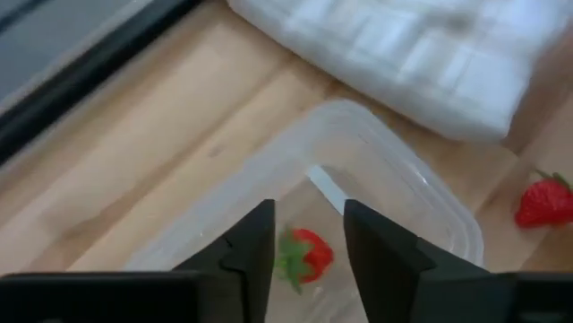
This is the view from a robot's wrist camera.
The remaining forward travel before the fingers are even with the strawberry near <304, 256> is 4.9 centimeters.
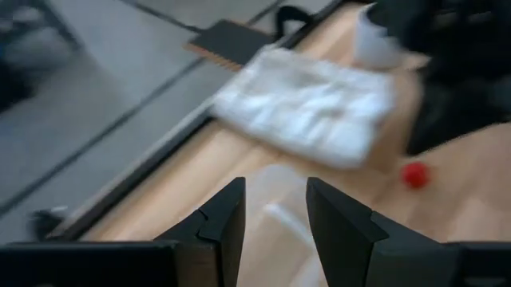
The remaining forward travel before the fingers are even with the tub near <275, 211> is 19.1 centimeters.
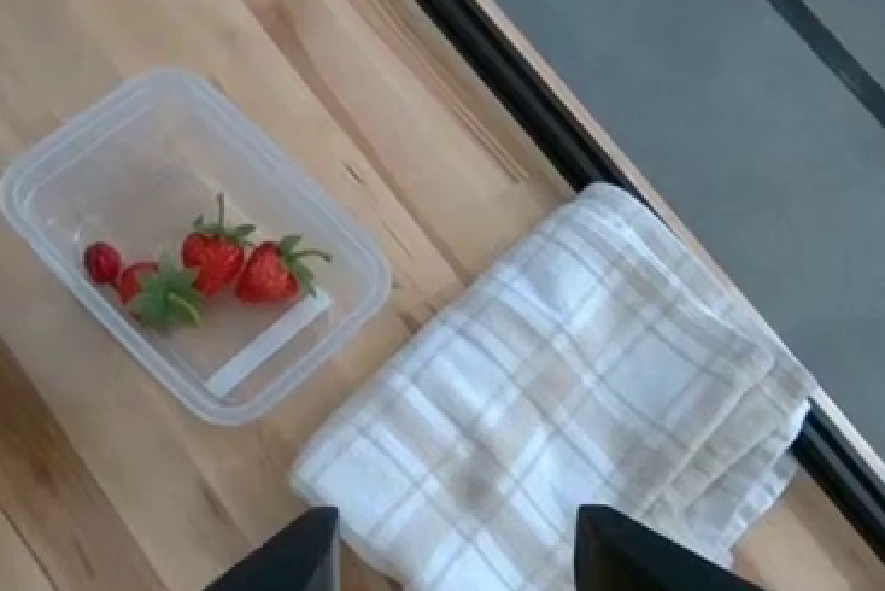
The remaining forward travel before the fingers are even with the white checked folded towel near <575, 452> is 27.4 centimeters.
